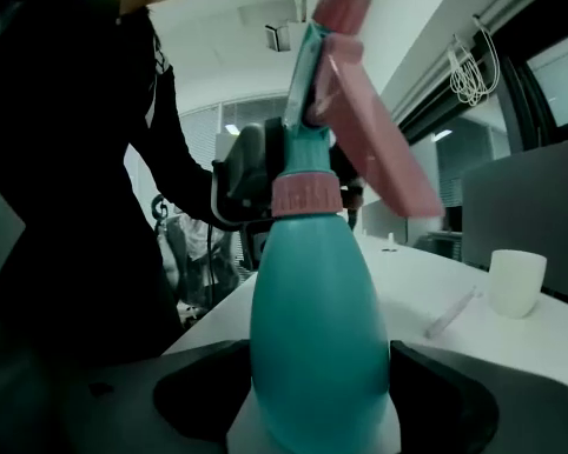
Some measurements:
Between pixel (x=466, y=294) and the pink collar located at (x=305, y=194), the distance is 32.7 cm.
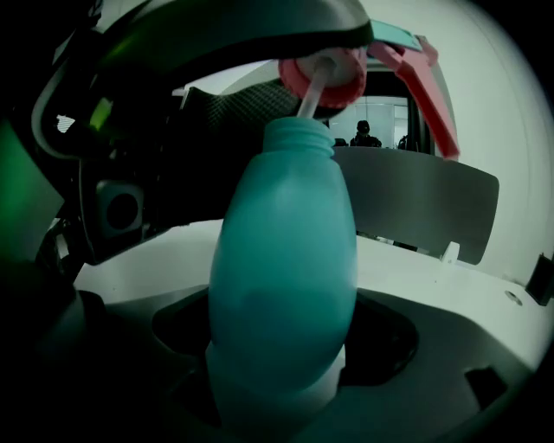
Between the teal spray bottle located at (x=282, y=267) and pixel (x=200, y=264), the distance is 19.0 cm.
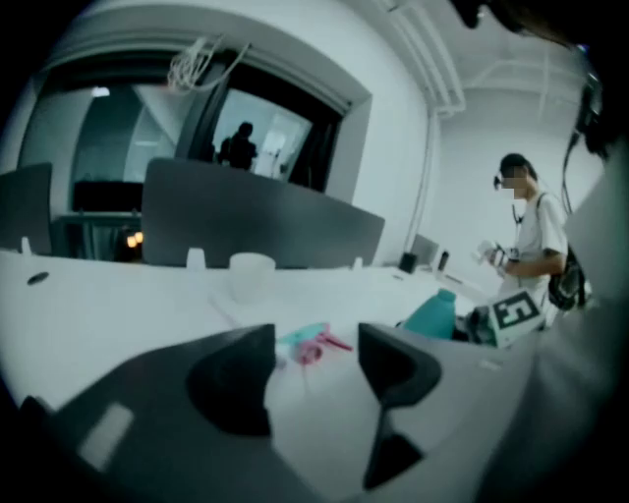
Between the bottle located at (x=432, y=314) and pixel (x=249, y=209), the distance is 37.4 cm.
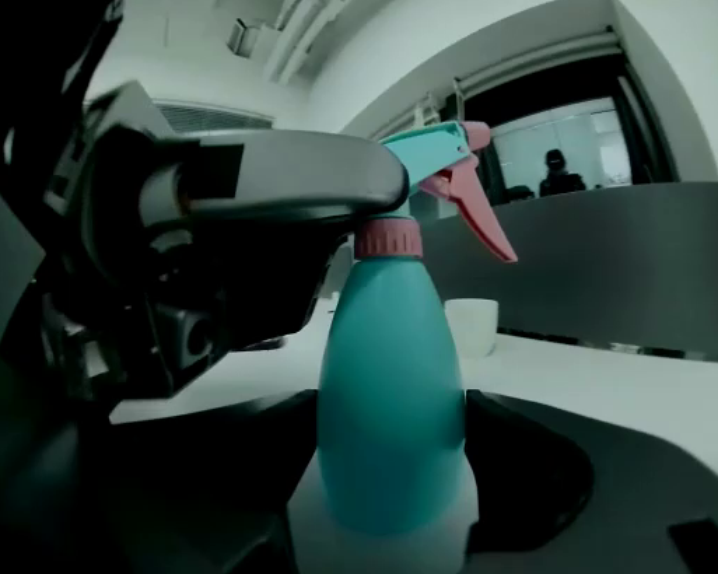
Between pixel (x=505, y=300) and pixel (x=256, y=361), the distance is 44.0 cm.
